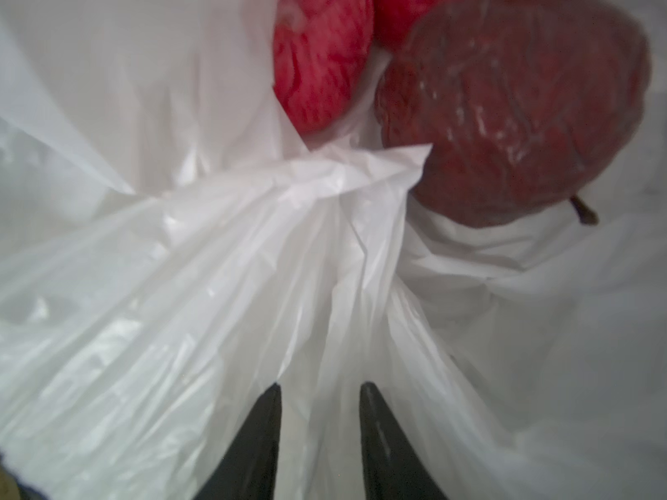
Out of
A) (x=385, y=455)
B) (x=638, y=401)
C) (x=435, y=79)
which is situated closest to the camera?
(x=385, y=455)

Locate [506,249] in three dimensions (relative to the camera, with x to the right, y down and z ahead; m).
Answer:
(0.080, 0.000, 0.134)

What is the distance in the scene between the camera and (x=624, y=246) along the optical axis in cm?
12.5

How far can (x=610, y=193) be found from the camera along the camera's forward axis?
0.417 feet

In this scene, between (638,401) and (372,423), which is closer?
(372,423)

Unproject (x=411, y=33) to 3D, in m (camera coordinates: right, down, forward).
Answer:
(0.027, -0.070, 0.097)

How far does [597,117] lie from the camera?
7.9 centimetres

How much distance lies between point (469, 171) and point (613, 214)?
8.5 cm

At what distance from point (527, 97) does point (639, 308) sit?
10.6cm

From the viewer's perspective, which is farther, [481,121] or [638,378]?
[638,378]

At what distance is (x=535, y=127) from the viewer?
80mm

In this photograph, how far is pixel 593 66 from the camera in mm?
77

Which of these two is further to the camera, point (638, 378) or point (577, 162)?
point (638, 378)

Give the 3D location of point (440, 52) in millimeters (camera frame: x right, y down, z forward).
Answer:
(34, -59, 89)

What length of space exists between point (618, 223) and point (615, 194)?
1.2cm

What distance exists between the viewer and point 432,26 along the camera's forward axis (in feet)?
0.303

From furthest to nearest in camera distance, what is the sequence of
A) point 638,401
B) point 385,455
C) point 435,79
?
point 638,401
point 435,79
point 385,455

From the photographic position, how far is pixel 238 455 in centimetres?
6.5

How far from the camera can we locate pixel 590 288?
5.04 inches

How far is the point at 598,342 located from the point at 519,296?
0.112ft

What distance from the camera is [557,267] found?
130 mm
